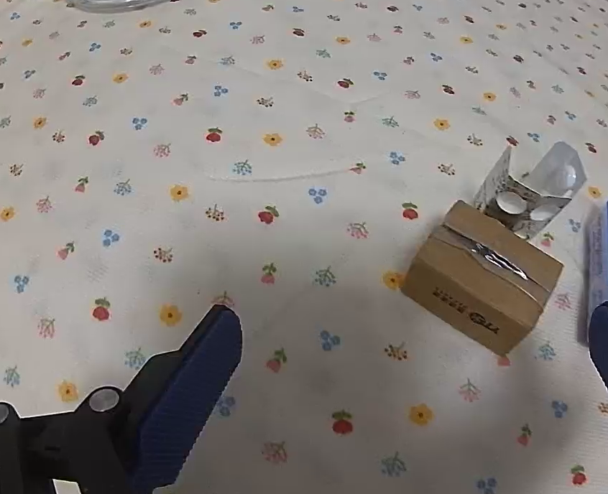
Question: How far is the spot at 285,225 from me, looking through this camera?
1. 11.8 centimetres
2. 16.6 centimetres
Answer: 2

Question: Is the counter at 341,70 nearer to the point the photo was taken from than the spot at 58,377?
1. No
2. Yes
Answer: 1

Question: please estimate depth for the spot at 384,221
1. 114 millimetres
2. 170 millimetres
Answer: 2

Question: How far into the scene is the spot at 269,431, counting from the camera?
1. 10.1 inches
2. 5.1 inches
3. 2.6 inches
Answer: 2

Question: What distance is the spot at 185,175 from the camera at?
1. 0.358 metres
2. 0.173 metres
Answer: 2

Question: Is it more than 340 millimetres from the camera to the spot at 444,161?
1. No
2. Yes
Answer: 1

